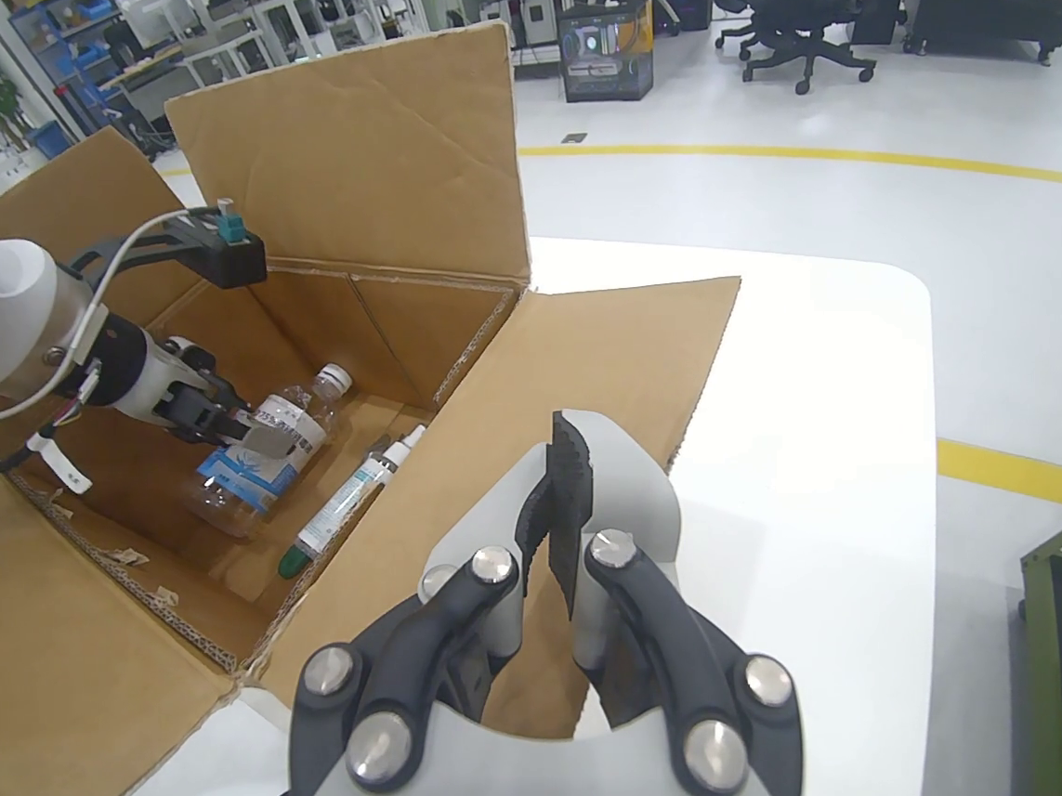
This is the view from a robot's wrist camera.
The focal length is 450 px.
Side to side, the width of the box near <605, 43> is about 513 millimetres.
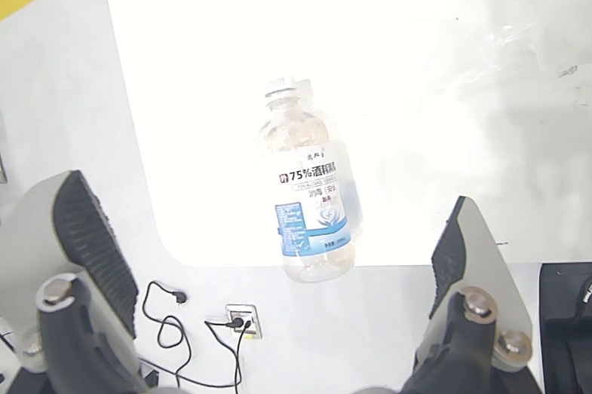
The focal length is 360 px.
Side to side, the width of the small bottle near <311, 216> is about 57 millimetres.
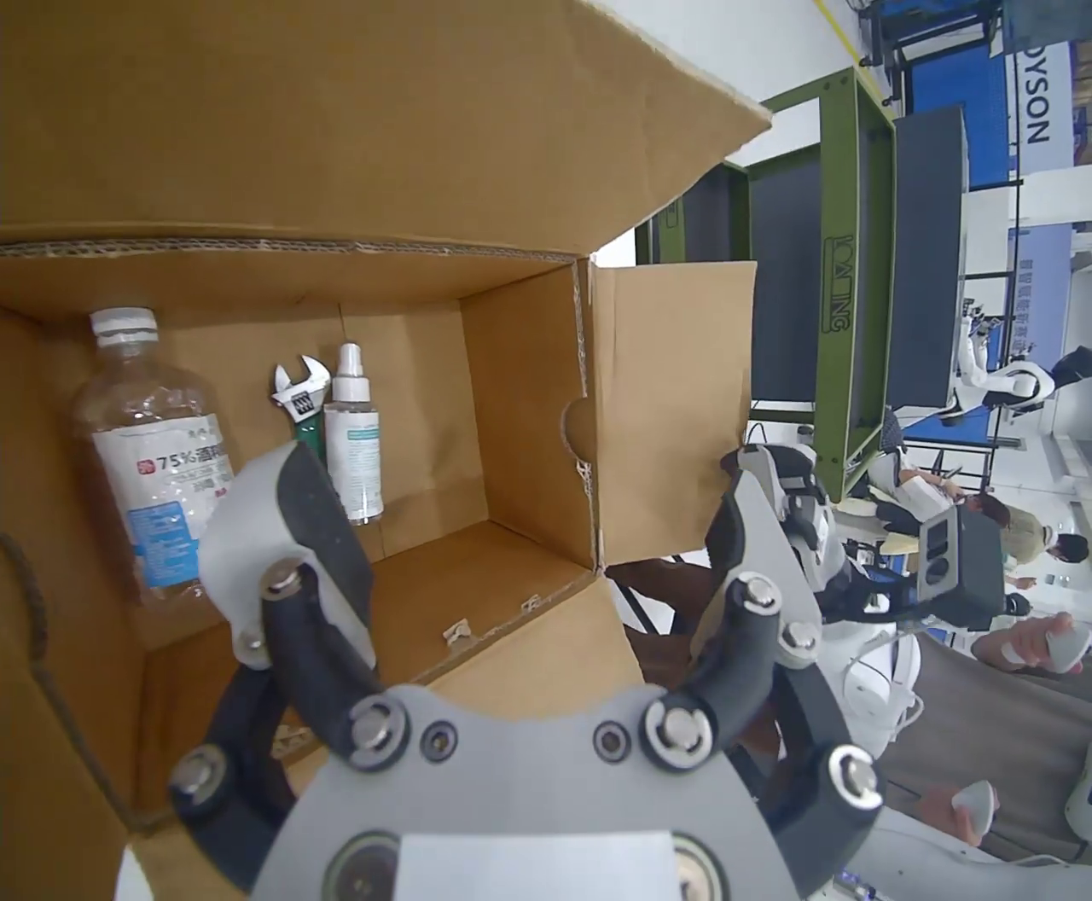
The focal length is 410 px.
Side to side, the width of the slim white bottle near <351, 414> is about 39 millimetres.
